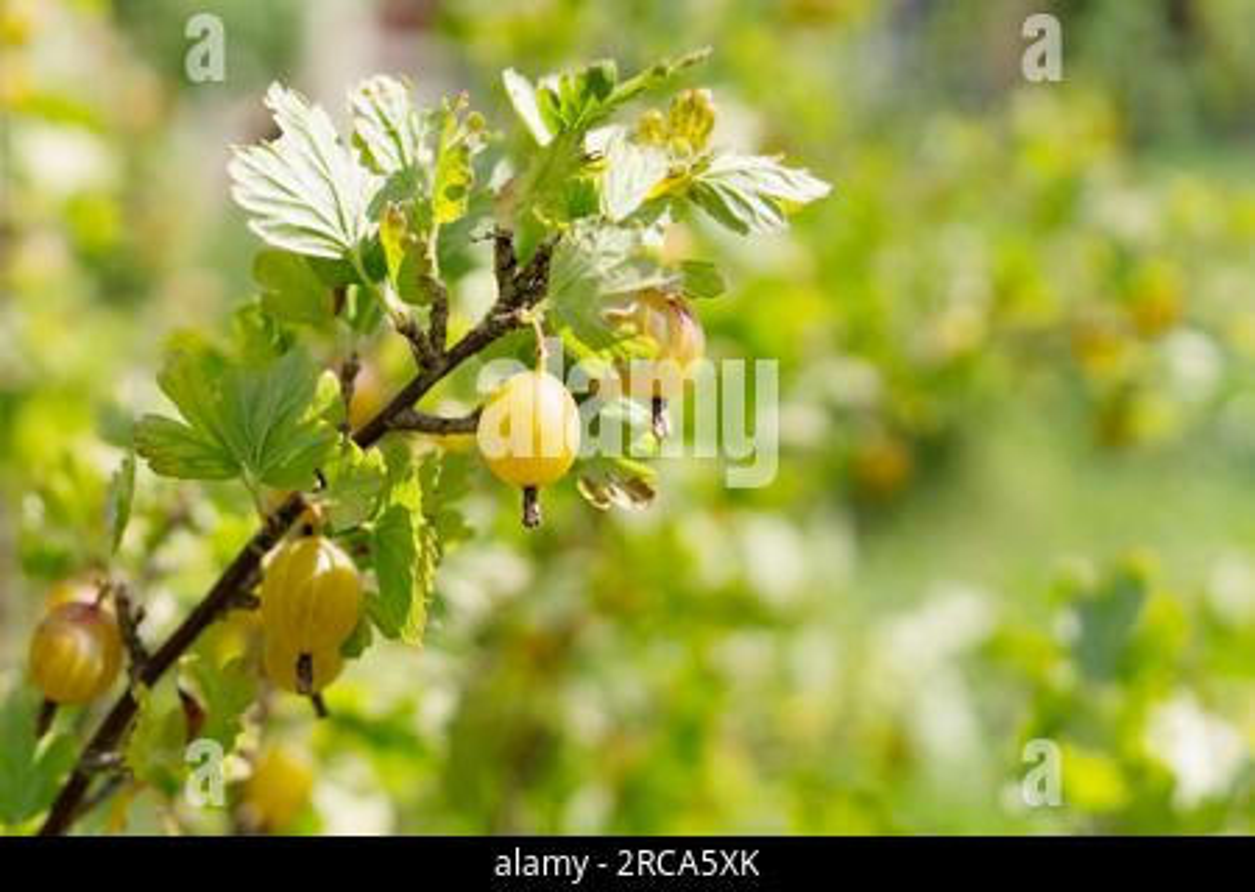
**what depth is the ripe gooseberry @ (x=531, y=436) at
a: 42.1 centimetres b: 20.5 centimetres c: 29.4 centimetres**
a

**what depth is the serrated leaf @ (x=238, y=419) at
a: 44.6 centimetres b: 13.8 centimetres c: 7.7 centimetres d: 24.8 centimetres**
a

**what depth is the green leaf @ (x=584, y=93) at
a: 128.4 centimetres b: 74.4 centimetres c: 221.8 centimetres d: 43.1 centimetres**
d

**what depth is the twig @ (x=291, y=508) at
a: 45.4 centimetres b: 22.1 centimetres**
a

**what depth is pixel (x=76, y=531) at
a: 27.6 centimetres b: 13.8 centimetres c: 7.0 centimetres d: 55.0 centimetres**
d

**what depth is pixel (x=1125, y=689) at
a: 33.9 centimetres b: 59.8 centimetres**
b

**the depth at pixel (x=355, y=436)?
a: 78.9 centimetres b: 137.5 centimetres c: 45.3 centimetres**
c

